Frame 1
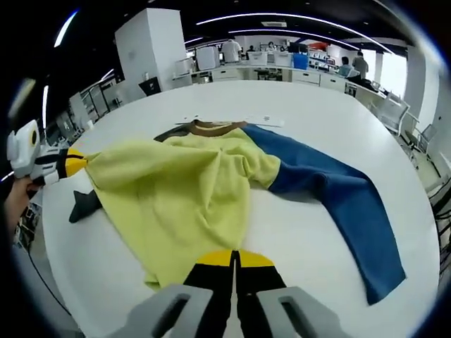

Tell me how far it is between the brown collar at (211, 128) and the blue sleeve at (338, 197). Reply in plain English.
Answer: Just about 27.8 centimeters.
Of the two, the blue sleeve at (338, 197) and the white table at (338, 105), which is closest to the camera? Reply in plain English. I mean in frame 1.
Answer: The blue sleeve is nearer.
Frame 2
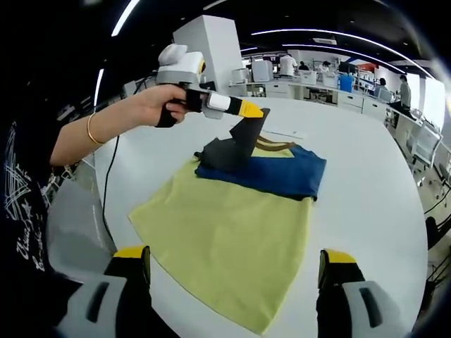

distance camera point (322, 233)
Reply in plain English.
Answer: 20.0 centimeters from the camera.
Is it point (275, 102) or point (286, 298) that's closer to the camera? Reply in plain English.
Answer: It looks like point (286, 298) is nearer.
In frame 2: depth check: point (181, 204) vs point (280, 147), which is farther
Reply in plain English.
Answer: Point (280, 147) is further.
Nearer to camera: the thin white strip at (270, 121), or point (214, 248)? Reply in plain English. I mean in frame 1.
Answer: Pretty sure it's point (214, 248).
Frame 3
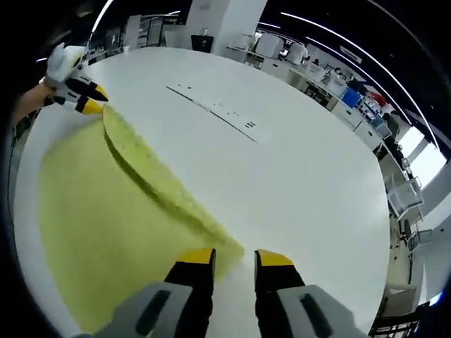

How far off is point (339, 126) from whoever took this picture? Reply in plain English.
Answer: Close to 47.2 centimeters.
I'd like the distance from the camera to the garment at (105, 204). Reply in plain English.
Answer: About 11.9 centimeters from the camera.
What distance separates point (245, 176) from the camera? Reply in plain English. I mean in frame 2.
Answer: 33.1 centimeters.
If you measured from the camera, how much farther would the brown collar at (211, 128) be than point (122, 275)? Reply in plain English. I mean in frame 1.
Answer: Depth difference is 19.2 centimeters.
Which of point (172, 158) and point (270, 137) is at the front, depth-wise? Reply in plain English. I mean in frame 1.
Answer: Point (172, 158), it seems.
